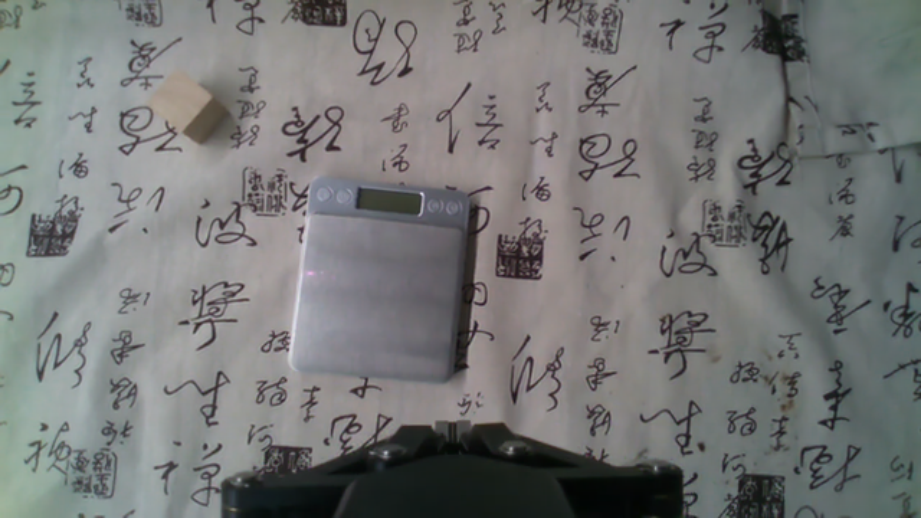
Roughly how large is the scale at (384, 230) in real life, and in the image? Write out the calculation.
Actual size ≈ 12.4 cm
Edges: (370, 376), (390, 185)
Size in pixels = √((390 − 370)² + (376 − 185)²) = 192 px
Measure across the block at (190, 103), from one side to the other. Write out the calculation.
Actual size ≈ 2.9 cm
Edges: (173, 125), (202, 88)
Size in pixels = √((202 − 173)² + (125 − 88)²) = 47 px
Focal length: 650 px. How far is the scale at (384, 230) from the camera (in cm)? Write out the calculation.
Depth = focal length × actual size ÷ size in pixels = 650 × 12.4 ÷ 192 = 42.0 cm
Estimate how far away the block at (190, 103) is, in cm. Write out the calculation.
Depth = focal length × actual size ÷ size in pixels = 650 × 2.9 ÷ 47 = 40.1 cm
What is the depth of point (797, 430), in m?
0.426
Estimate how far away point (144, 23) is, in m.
0.439
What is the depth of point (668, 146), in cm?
44.2
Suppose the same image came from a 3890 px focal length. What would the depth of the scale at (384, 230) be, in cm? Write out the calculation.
Depth = focal length × actual size ÷ size in pixels = 3890 × 12.4 ÷ 192 = 251.2 cm
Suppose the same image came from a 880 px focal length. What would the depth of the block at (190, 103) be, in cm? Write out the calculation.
Depth = focal length × actual size ÷ size in pixels = 880 × 2.9 ÷ 47 = 54.3 cm
